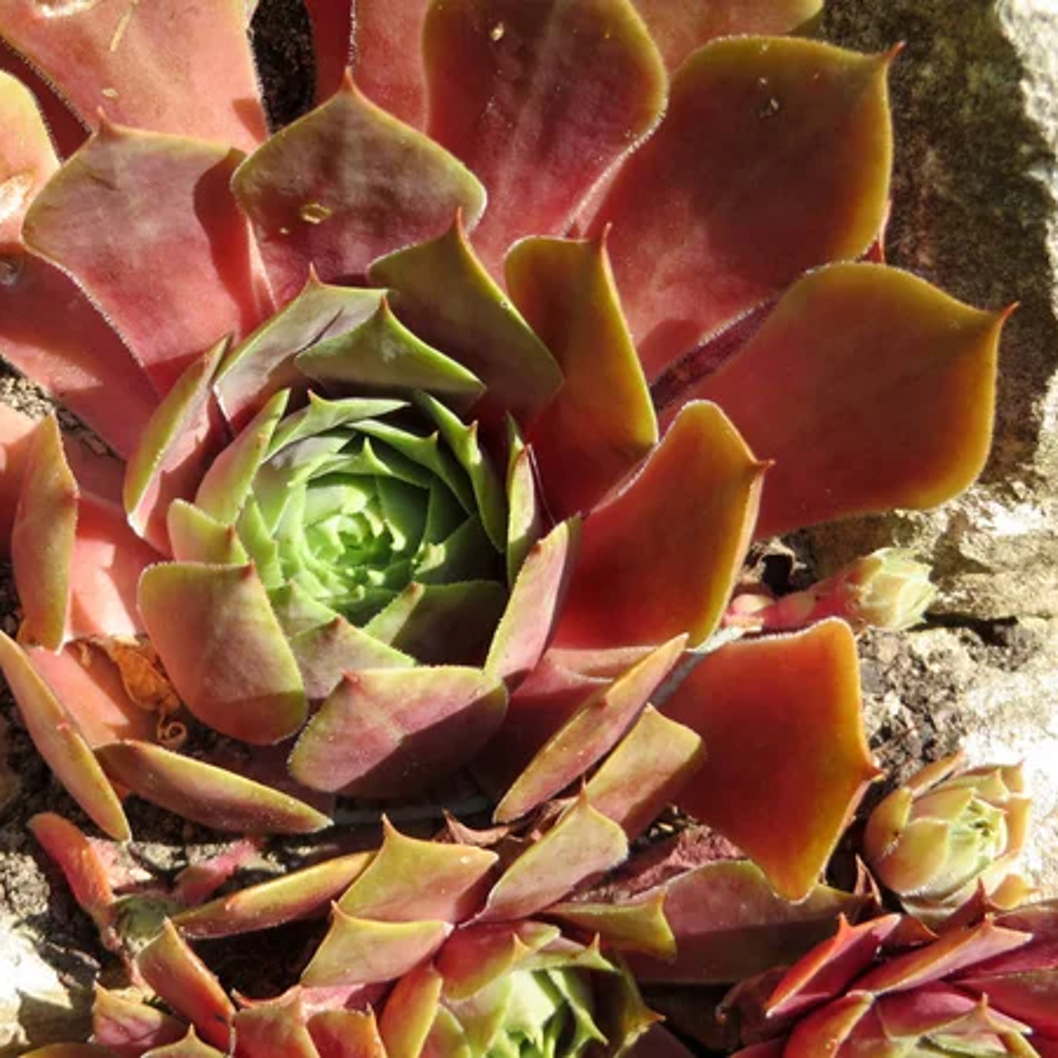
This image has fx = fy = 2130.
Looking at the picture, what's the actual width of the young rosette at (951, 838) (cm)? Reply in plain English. That'd be about 1.7 cm.
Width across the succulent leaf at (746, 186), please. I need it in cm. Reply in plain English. I'd say 2.2 cm.
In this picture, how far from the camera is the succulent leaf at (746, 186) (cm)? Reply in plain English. I'd say 20.8 cm.
